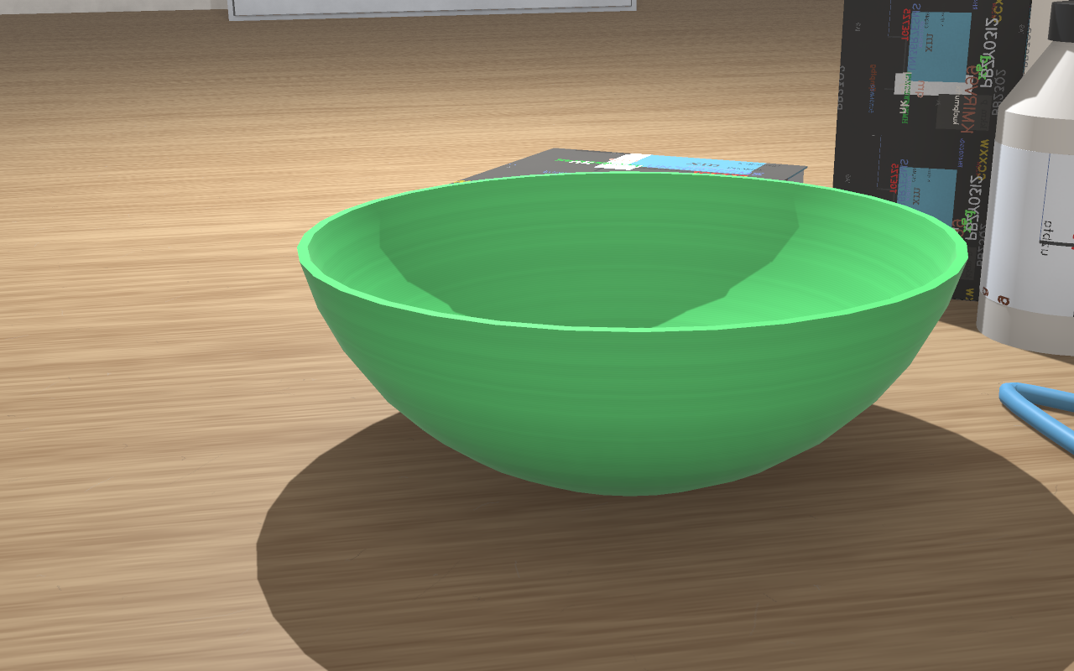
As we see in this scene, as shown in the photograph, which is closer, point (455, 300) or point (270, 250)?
point (455, 300)

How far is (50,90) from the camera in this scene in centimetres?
130.0

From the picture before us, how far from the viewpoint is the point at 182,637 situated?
278mm

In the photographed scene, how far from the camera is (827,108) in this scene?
1.08 m

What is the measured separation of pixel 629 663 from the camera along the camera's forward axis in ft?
0.87

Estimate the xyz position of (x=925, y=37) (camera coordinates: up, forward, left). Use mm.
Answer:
(120, 493, -156)

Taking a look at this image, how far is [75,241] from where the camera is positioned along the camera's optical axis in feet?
2.11

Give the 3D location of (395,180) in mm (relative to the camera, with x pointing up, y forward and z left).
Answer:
(100, 791, 91)

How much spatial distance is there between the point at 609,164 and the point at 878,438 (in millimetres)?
351

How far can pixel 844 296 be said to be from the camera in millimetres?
402

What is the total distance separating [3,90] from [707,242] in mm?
1093

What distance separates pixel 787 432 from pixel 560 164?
0.42m

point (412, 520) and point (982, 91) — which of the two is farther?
point (982, 91)

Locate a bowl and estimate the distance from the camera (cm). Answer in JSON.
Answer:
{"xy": [631, 276], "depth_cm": 44.7}

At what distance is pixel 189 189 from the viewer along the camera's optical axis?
0.77 meters

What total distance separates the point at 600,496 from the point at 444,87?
38.62 inches

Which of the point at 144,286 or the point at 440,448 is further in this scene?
the point at 144,286

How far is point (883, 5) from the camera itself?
0.49 meters
